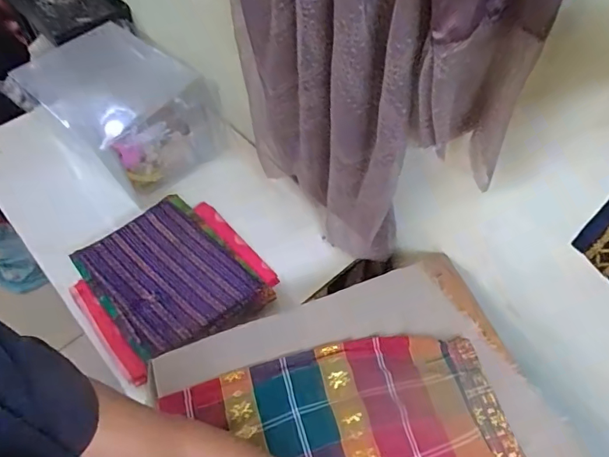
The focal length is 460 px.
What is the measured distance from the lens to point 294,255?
0.92 m

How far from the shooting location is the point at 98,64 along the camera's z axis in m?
1.16

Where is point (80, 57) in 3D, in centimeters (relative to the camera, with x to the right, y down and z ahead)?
(-56.5, -43.1, 116.4)

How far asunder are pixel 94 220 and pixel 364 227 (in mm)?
628

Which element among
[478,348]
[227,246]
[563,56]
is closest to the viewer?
[563,56]

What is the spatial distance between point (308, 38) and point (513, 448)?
1.918 ft

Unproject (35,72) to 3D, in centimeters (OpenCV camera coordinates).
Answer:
(-69.0, -40.0, 118.2)

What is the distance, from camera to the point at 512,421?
607 mm

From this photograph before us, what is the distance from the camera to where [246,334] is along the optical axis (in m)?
0.67

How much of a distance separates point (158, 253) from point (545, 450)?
666 mm

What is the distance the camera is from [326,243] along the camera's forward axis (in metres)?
0.92

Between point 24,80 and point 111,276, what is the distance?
2.348 ft

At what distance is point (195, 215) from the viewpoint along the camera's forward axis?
91.7cm

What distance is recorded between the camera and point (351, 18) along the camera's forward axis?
0.53 metres

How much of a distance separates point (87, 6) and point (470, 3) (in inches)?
51.24

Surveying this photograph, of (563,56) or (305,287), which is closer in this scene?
(563,56)

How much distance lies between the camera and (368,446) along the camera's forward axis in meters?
0.57

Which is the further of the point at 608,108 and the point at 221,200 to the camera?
the point at 221,200

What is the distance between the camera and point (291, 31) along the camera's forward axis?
0.66m

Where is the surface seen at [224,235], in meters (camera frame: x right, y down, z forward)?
(-0.158, 0.014, 0.912)

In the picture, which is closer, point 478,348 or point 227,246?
point 478,348

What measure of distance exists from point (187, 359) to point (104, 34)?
0.83m

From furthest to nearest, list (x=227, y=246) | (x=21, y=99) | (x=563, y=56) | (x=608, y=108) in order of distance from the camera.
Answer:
(x=21, y=99) > (x=227, y=246) > (x=608, y=108) > (x=563, y=56)
